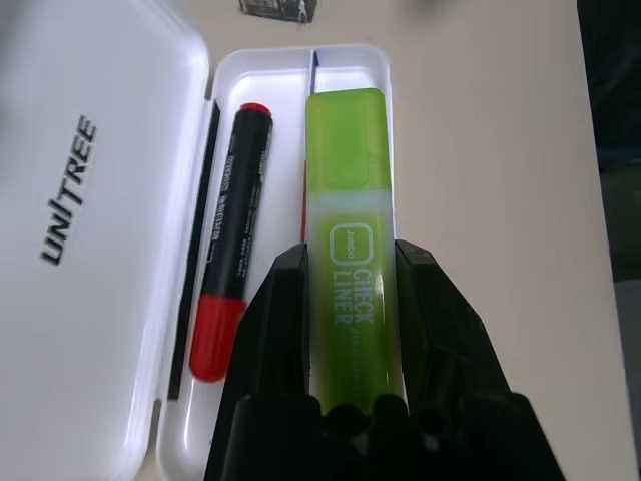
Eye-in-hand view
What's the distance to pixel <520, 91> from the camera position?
7.5 in.
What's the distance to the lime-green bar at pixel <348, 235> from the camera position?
4.2 in.
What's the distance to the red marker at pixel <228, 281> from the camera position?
6.1 in.
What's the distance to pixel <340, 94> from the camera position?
4.5 in.
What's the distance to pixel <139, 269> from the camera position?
6.0 in.
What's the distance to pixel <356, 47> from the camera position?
7.6 in.
